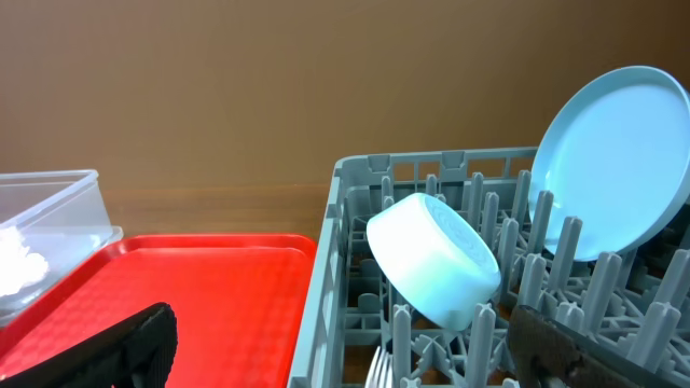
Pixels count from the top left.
**How far from the camera would you say the point at <175, 100> is?**
Approximately 597mm.

**What's the straight distance from the point at <175, 100> over to the point at <304, 114>?**
Approximately 225mm.

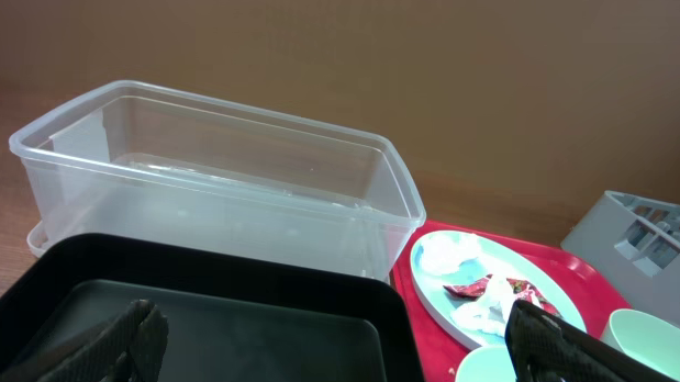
**How far from the camera would you say the point at <54, 188> is?**
Approximately 256mm.

**What's the straight distance from the point at <325, 224> over to the point at <169, 233>?**
Approximately 126mm.

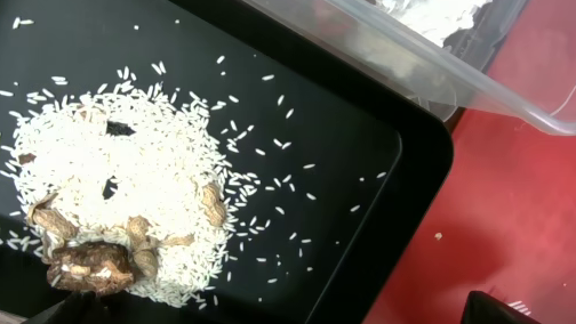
**How far from the camera would you say the point at <266, 98> is?**
Approximately 221mm.

**What's the straight distance from the point at <266, 98> over to the point at <527, 250>?**
Approximately 228mm.

